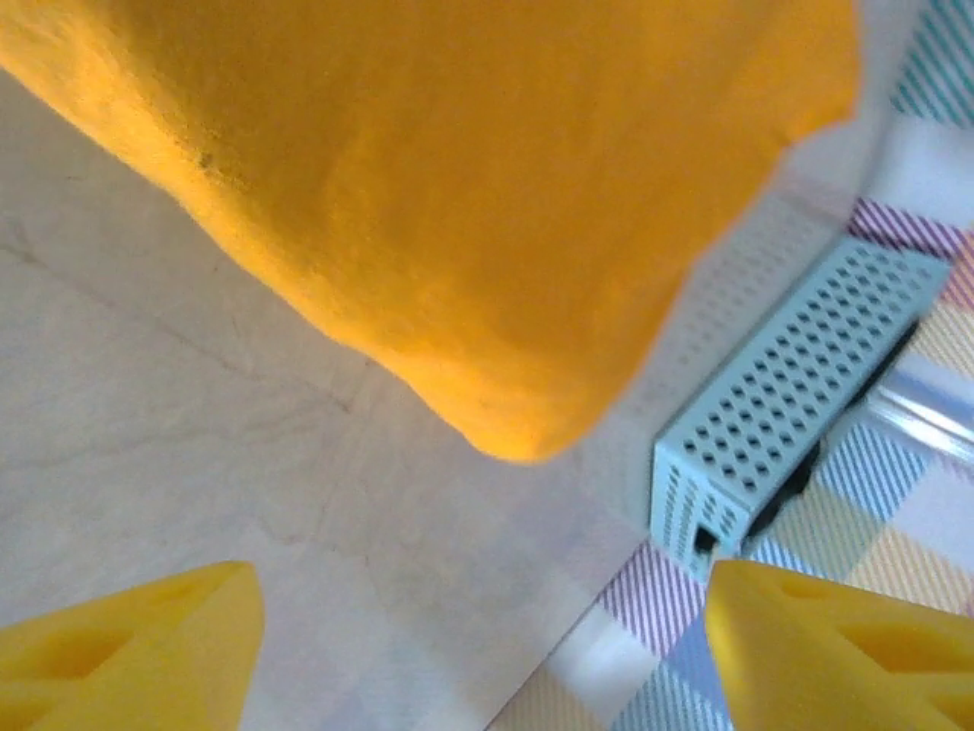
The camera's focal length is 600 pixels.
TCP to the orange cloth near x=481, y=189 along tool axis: 7 centimeters
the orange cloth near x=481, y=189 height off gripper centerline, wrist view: 5 centimeters up
